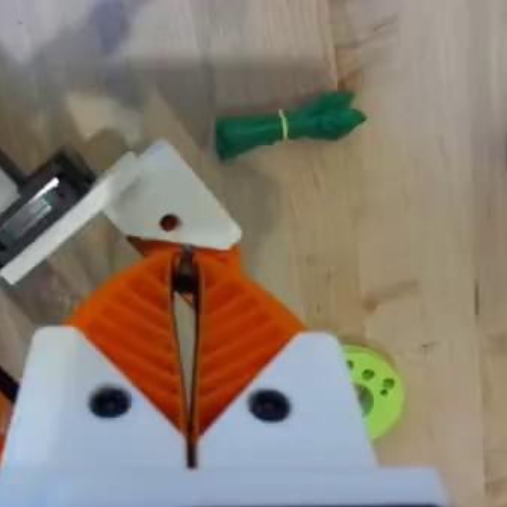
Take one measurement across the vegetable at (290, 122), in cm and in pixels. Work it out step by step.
Real span ~ 9.3 cm
Opposite edges: (217, 136), (358, 110)
Span in pixels = sqrt((358 - 217)**2 + (136 - 110)**2) = 143 px
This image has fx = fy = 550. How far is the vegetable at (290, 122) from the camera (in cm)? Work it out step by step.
Distance from the camera = focal length * real span / span in pixels = 550 * 9.3 / 143 = 35.8 cm
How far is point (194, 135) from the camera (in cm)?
39.1
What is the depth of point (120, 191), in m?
0.217
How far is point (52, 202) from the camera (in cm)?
21.2
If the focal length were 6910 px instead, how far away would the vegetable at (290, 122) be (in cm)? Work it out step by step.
Distance from the camera = focal length * real span / span in pixels = 6910 * 9.3 / 143 = 449.4 cm
